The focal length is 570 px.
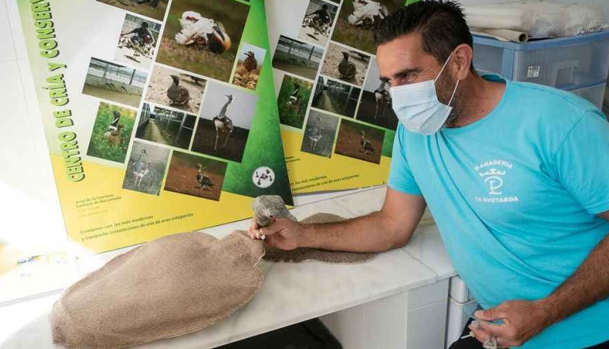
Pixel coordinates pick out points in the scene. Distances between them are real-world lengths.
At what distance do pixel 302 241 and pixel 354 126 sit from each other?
0.56 m

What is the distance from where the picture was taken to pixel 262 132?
1740 millimetres

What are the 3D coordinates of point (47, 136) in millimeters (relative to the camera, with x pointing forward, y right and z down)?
(1507, -674, -98)

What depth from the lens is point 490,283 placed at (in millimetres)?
1332

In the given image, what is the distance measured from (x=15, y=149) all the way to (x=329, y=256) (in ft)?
2.87

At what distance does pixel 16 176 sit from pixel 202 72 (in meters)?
0.57

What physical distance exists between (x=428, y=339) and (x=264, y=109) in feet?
2.64

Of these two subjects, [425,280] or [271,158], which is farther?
[271,158]

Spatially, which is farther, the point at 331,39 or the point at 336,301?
the point at 331,39

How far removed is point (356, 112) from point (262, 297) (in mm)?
784

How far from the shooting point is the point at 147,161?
1.63 m

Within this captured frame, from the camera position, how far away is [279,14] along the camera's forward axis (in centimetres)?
172

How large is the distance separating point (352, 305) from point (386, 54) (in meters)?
0.59

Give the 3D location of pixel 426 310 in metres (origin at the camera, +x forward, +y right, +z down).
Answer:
(1.45, 0.31, 0.35)

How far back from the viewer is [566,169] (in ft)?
3.89

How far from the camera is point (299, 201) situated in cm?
185

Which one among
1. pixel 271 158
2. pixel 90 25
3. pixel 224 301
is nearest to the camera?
pixel 224 301

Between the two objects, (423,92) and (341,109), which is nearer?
(423,92)

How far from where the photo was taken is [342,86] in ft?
6.11

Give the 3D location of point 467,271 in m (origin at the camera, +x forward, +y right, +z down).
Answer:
(1.37, 0.39, 0.23)

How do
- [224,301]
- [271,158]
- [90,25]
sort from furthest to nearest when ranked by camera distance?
1. [271,158]
2. [90,25]
3. [224,301]

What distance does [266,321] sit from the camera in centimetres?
127

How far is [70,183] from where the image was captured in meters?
1.55
